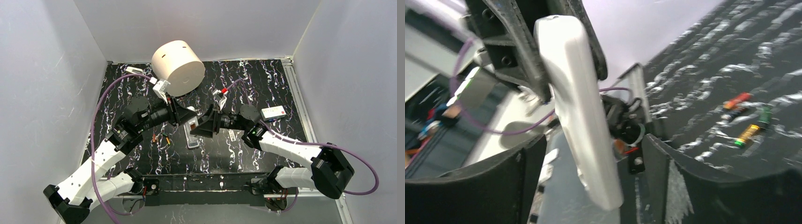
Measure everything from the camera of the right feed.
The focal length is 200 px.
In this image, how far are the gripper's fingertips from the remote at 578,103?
5.6 centimeters
